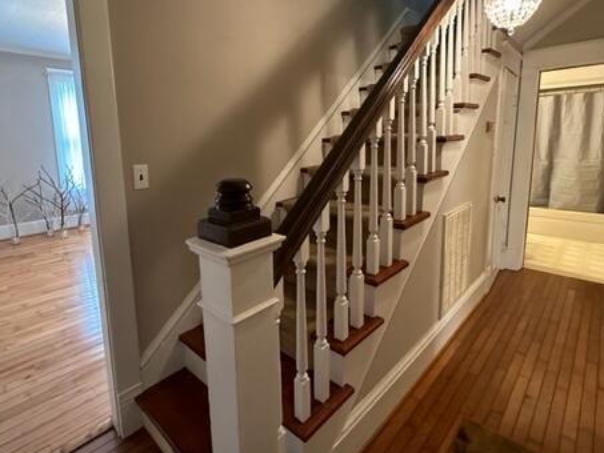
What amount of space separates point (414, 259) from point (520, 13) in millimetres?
1215

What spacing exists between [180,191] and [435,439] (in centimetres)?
165

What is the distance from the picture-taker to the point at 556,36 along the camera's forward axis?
9.66 ft

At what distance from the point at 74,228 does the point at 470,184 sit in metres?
5.45

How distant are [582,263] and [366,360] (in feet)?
11.9

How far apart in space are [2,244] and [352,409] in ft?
16.7

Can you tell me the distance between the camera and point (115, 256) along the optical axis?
1413 mm

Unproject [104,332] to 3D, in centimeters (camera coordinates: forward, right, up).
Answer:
(151, -88, -46)

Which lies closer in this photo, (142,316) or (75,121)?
(142,316)

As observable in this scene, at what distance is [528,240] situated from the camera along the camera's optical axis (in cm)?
468

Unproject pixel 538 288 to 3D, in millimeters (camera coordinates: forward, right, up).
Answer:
(3156, 2075, -520)

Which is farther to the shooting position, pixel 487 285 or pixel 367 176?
pixel 487 285

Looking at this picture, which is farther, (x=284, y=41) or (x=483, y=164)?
(x=483, y=164)

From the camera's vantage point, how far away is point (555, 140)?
4.61 m

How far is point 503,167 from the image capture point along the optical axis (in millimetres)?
3075

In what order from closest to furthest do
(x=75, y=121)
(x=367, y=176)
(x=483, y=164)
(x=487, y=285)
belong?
(x=367, y=176) < (x=483, y=164) < (x=487, y=285) < (x=75, y=121)

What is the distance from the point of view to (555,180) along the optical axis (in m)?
4.71

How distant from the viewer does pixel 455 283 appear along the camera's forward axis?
2299mm

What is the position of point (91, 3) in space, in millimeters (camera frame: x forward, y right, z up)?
(1162, -809, 857)

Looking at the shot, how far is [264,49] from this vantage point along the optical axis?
1891mm

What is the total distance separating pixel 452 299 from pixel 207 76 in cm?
203

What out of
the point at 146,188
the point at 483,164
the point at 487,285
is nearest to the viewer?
the point at 146,188

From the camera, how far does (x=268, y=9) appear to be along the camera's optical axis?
73.5 inches
